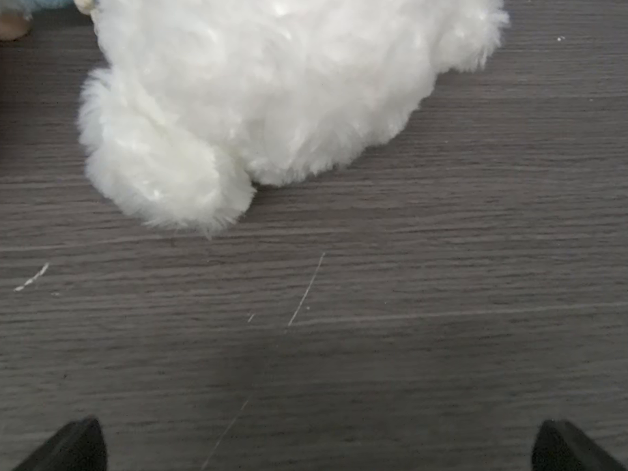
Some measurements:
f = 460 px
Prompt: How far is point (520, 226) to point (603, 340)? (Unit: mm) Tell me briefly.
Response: 45 millimeters or so.

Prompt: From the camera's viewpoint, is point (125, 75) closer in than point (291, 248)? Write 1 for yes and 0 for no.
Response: 1

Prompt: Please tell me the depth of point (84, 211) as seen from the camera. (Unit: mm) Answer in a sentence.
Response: Point (84, 211) sits about 168 millimeters away.

